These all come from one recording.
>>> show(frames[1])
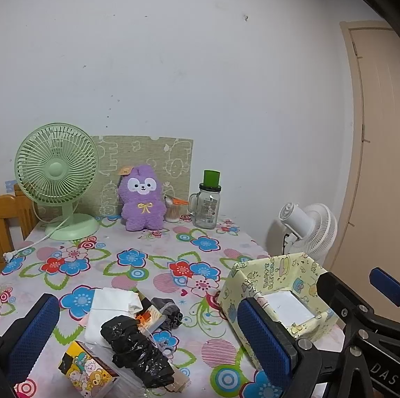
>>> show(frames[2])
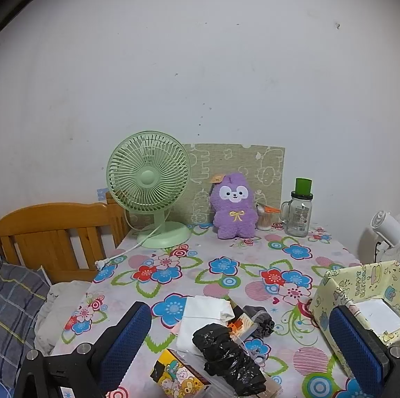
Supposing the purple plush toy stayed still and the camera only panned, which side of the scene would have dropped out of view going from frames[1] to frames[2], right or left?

Right.

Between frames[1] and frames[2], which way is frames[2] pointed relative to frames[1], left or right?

Left.

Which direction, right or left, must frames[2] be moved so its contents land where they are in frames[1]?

Left.

